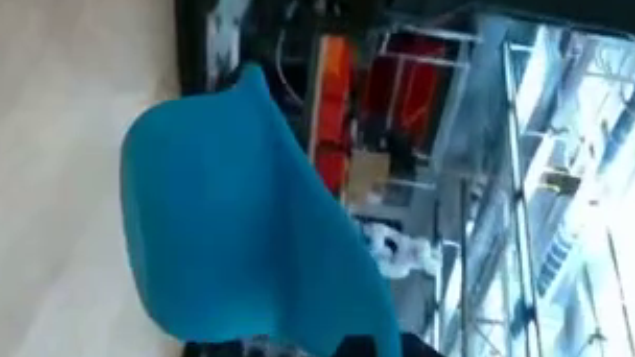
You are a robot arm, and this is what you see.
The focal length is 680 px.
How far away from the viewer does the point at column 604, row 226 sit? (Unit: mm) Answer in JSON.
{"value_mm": 4417}
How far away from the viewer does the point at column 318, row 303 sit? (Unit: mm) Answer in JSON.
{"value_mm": 118}
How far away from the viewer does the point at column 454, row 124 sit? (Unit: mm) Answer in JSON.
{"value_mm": 4942}
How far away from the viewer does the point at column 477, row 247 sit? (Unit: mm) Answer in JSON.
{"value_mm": 4831}
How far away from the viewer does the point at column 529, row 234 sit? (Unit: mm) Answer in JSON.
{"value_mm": 4684}
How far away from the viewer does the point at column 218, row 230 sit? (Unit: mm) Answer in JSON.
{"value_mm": 132}
